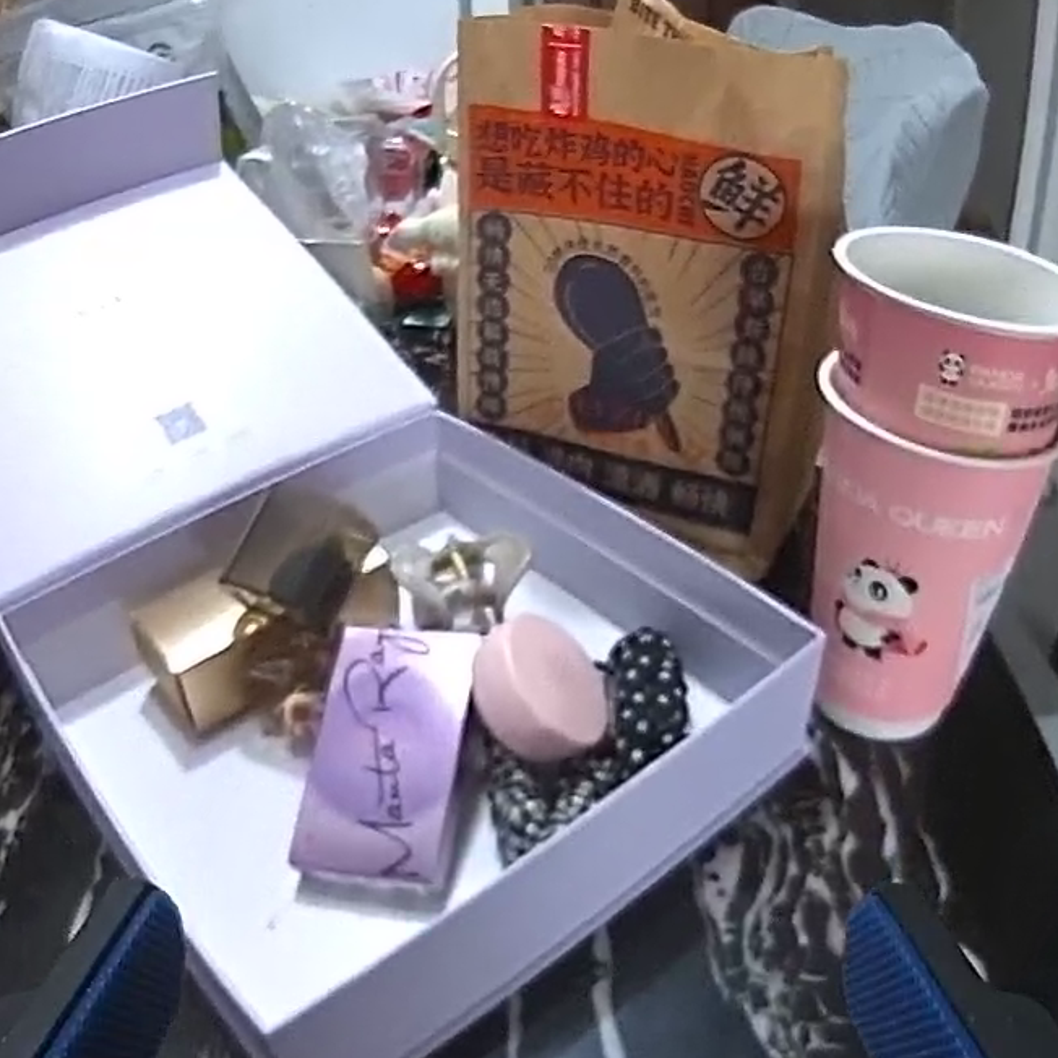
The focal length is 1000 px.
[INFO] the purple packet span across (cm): 5
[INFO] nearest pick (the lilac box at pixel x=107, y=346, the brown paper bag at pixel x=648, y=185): brown paper bag
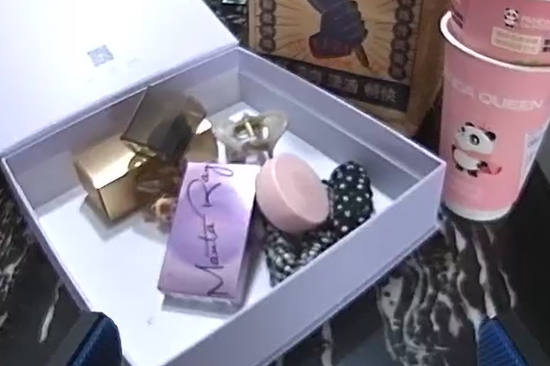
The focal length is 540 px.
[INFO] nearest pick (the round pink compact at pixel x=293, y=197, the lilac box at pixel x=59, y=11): round pink compact
